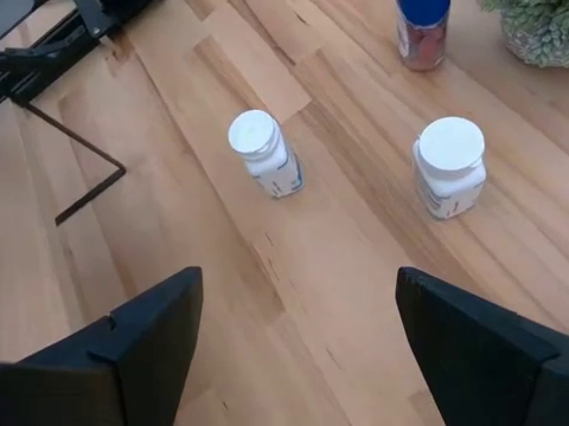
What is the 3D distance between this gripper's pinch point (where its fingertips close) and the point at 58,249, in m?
0.21

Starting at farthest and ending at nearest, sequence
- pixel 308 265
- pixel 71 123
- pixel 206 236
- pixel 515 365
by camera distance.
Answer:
1. pixel 71 123
2. pixel 206 236
3. pixel 308 265
4. pixel 515 365

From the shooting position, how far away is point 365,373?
298mm

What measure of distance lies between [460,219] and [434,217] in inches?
0.77

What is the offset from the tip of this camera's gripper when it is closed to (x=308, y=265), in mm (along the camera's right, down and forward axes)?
(15, 27, 231)

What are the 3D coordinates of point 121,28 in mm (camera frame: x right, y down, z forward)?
(-233, -264, 536)

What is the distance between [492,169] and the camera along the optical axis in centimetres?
32.1

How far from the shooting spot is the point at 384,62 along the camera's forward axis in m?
0.39

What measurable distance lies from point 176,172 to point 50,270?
20.4 cm

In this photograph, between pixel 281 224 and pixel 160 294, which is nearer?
pixel 160 294

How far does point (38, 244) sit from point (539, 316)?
352 mm

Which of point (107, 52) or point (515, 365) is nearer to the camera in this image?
point (515, 365)

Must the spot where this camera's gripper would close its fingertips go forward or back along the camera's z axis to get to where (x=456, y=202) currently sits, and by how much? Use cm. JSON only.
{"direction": "forward", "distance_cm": 17.7}

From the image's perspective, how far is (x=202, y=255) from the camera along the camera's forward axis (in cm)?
37.7

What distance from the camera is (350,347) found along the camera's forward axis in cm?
30.8

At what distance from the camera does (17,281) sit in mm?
244

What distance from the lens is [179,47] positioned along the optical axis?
1.589ft

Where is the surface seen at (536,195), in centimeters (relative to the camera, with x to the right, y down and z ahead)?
(19.6, -1.3, 30.5)

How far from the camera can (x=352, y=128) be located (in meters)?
0.37

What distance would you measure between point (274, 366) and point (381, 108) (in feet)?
0.84

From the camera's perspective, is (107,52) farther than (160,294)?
Yes

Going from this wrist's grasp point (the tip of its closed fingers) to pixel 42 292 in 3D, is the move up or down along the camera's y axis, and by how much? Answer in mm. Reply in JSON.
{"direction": "down", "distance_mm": 31}

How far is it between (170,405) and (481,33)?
16.10 inches

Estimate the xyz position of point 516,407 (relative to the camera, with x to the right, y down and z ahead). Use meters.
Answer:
(0.038, 0.032, 0.064)

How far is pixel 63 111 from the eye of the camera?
51.7cm

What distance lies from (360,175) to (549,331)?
290mm

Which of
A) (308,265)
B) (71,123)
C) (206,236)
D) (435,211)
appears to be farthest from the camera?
(71,123)
